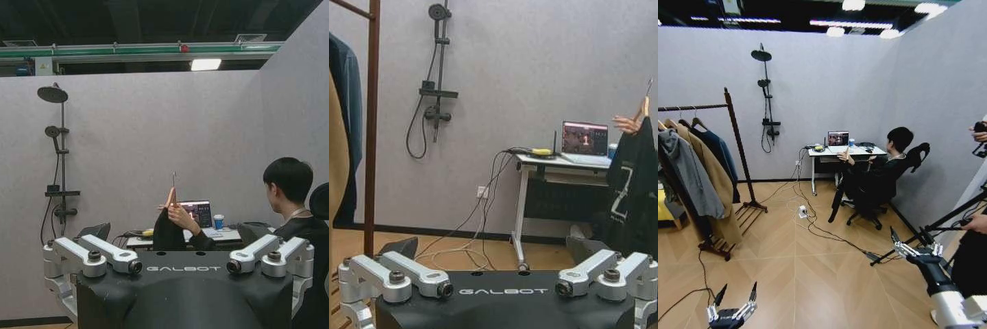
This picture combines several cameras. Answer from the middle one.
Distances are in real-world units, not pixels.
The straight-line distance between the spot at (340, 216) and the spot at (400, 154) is 1.35 m.
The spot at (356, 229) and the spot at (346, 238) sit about 0.12 m from each other.
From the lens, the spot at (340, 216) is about 1.09 m away.
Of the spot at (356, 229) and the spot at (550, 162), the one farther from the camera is the spot at (356, 229).
